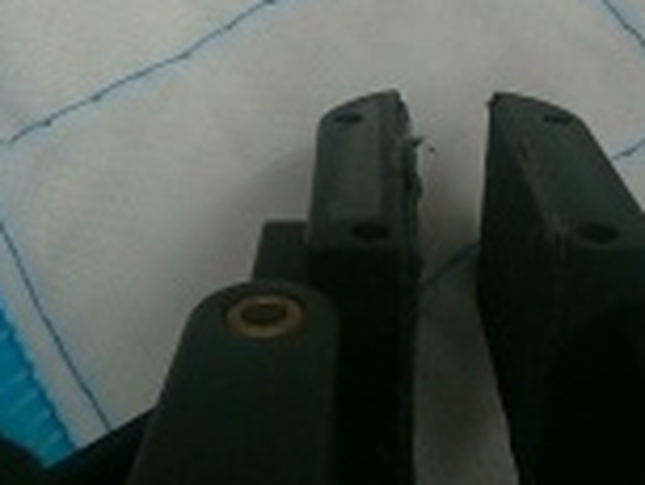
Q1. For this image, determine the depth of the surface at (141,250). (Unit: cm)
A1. 11.6 cm

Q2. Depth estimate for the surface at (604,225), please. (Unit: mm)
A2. 75 mm

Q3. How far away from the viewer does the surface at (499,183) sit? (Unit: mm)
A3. 89 mm

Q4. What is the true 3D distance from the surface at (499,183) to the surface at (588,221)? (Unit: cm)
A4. 1.5 cm

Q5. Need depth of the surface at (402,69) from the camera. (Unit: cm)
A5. 12.2 cm

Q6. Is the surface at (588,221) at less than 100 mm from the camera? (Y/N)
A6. Y

